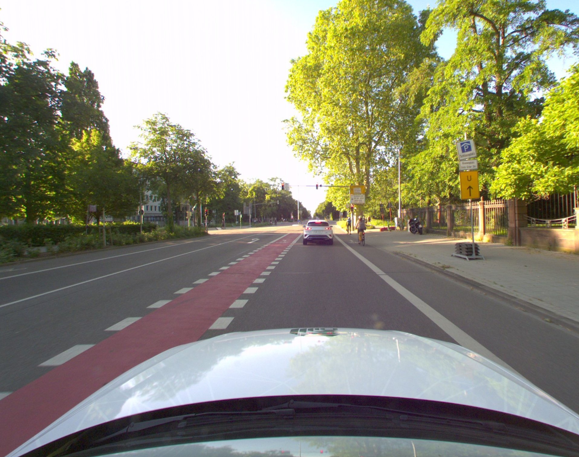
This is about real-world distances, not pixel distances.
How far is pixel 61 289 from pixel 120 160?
30362 mm

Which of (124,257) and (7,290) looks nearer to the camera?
(7,290)

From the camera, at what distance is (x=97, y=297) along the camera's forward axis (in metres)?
6.36

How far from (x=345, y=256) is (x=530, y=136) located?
738cm

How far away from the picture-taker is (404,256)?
1108 centimetres

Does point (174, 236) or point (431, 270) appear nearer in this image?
point (431, 270)

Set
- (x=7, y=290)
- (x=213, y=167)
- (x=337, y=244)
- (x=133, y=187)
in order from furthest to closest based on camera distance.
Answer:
(x=213, y=167) → (x=133, y=187) → (x=337, y=244) → (x=7, y=290)

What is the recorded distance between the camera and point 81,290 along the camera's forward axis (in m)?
7.09

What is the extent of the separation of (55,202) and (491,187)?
28.3 meters

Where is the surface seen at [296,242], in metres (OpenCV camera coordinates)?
(0.52, 0.89, 19.50)

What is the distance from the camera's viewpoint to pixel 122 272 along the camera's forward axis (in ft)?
30.7

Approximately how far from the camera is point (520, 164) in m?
10.5

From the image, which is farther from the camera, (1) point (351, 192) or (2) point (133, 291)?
(1) point (351, 192)

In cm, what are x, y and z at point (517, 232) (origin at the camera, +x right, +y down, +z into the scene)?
(942, 17, 1142)

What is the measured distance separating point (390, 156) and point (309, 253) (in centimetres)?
2619

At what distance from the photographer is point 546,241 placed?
9962 millimetres

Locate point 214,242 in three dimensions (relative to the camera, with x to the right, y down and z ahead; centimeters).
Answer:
(-520, 93, 2130)

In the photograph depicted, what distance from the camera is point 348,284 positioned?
22.2ft

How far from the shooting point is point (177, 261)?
1144 cm

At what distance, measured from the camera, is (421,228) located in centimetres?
2037

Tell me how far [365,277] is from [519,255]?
5830 mm

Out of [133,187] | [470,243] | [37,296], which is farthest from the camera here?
[133,187]

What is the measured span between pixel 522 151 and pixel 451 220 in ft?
31.2
